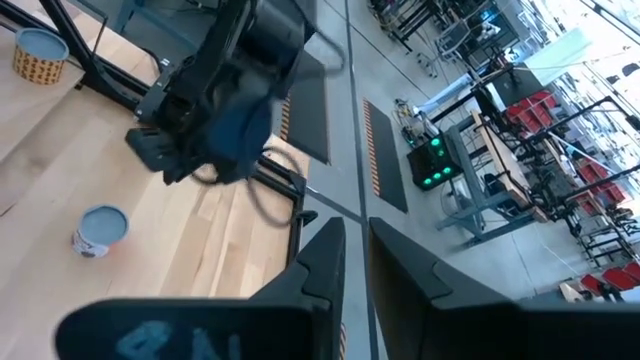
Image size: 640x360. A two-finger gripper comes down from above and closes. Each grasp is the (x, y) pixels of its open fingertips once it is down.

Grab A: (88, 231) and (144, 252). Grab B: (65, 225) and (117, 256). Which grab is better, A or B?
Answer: B

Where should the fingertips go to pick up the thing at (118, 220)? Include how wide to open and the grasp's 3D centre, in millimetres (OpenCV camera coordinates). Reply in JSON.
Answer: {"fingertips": [[70, 220], [127, 244]], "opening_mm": 85, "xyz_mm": [-340, 85, 497]}

